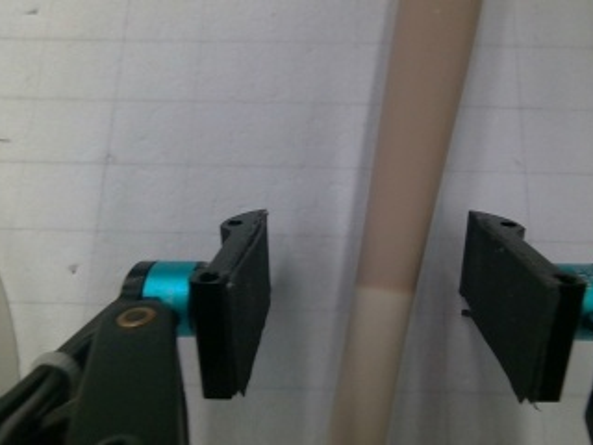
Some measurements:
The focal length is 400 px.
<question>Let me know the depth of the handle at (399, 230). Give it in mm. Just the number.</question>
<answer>96</answer>
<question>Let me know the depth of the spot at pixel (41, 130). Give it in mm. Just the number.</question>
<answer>123</answer>
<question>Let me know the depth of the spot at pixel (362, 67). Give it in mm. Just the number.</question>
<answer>119</answer>
